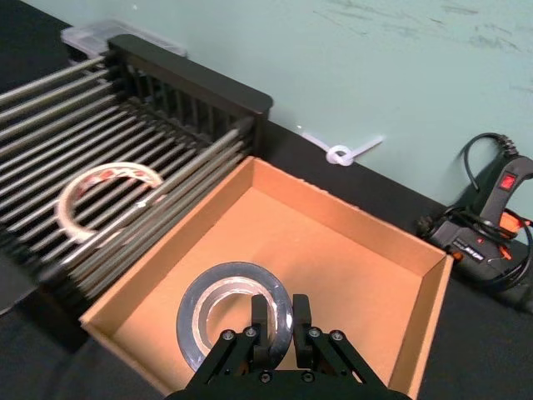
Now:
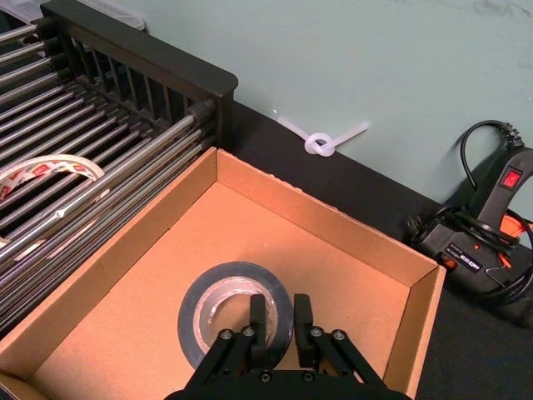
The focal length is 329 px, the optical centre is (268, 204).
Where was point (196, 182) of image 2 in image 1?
[236, 186]
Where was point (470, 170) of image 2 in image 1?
[474, 176]
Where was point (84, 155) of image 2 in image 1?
[140, 162]
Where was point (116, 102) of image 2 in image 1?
[163, 119]
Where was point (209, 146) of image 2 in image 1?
[247, 155]
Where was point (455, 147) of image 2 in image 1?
[459, 157]
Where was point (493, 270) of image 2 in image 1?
[495, 260]
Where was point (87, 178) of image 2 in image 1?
[143, 182]
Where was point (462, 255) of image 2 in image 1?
[467, 247]
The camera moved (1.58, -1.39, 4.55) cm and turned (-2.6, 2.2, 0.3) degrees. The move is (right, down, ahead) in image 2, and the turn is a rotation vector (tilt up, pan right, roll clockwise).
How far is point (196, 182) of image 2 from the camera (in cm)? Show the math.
Same point in image 1: (236, 186)
Lens distortion: small
Corrected for the turn = (236, 186) rotated by (2.6, -2.2, -0.3) degrees = (223, 171)
Shift in x = 223 - 196 = 27 px
Pixels from centre = 223 - 268 = -45 px
Depth = (focal length * move right - pixels from centre * move ahead) / shift = (329 * 1.58 - (-45) * 4.55) / 27 = (519.82 - (-204.75)) / 27 = 724.57 / 27 = 26.8 cm
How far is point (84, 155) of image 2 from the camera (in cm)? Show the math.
Same point in image 1: (140, 162)
Lens distortion: small
Corrected for the turn = (140, 162) rotated by (2.6, -2.2, -0.3) degrees = (124, 147)
Shift in x = 124 - 84 = 40 px
Pixels from centre = 124 - 268 = -144 px
Depth = (focal length * move right - pixels from centre * move ahead) / shift = (329 * 1.58 - (-144) * 4.55) / 40 = (519.82 - (-655.2)) / 40 = 1175.02 / 40 = 29.4 cm
